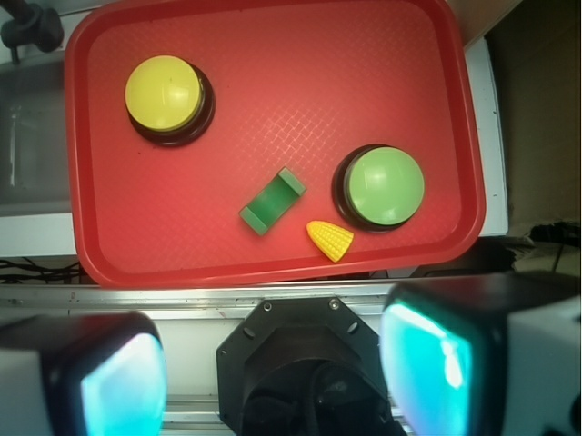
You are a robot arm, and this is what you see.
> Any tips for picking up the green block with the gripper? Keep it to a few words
Line up jaws with its angle
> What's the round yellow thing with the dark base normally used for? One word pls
Pressing
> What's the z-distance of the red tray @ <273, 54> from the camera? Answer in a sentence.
It's about 12.0 inches away.
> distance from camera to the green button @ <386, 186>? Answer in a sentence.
It's 10.6 inches away.
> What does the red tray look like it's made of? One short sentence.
It looks like it's made of textured plastic.
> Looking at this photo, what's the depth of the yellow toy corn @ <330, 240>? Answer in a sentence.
Its depth is about 11.0 inches.
